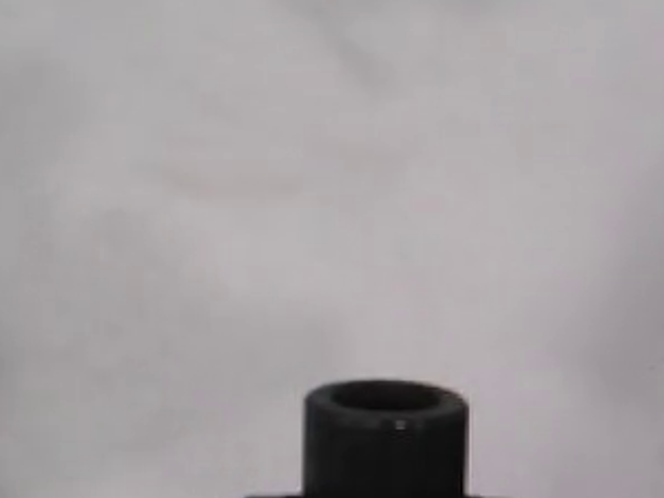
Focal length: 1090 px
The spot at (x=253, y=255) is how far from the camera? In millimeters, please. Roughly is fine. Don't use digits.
Three hundred fifty-six millimetres
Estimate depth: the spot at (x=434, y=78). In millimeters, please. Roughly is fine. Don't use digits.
Three hundred eighty millimetres
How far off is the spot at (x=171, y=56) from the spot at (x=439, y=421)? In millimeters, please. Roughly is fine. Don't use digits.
Two hundred eighty-seven millimetres
